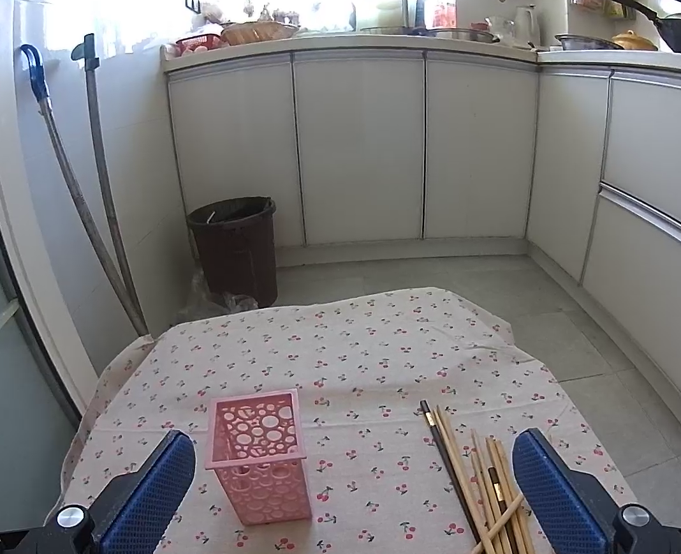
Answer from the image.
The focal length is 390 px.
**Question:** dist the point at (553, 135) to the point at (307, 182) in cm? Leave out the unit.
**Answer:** 80.9

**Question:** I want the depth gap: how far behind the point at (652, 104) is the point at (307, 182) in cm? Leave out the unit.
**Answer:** 62.2

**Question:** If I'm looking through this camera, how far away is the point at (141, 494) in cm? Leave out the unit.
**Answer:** 7.4

